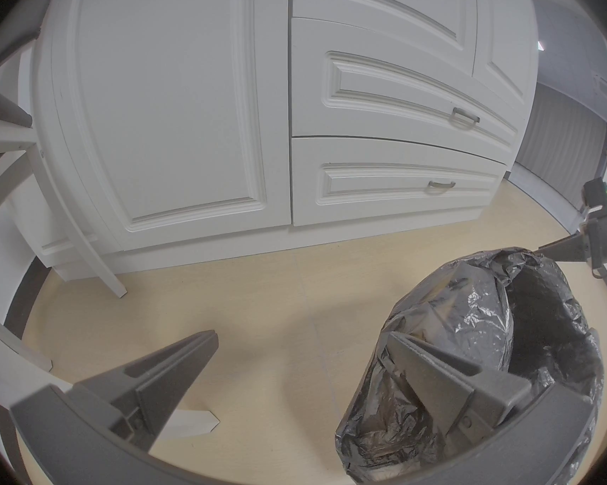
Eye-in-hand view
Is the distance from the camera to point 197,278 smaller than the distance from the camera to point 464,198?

Yes.

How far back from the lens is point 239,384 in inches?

9.1 in from the camera.

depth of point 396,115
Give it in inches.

About 10.7 in.

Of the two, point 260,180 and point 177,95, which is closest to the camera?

The nearer one is point 177,95.

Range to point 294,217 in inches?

That's 14.8 in.

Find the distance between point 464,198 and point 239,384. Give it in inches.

My estimate is 30.1 in.

